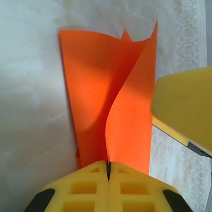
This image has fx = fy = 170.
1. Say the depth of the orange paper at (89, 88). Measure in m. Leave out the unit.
0.095
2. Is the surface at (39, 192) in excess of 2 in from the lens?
Yes.
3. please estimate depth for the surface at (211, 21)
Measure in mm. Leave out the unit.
543
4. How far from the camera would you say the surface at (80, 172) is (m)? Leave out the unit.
0.077
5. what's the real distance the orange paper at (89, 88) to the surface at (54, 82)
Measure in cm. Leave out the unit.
2.0
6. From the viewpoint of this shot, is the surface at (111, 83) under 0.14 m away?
Yes.
